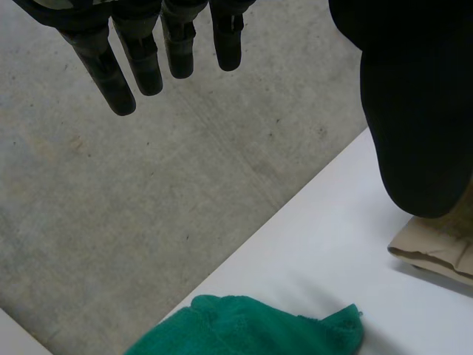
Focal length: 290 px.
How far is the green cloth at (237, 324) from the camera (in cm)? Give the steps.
Actual span ≈ 21.6 cm
Endpoints: (158, 324), (362, 324)
Span in pixels = 362 - 158 = 204 px
Depth = focal length * actual span / span in pixels = 290 * 21.6 / 204 = 30.7 cm
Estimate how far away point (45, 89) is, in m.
0.589
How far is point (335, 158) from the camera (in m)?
0.743
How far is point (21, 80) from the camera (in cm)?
57.9
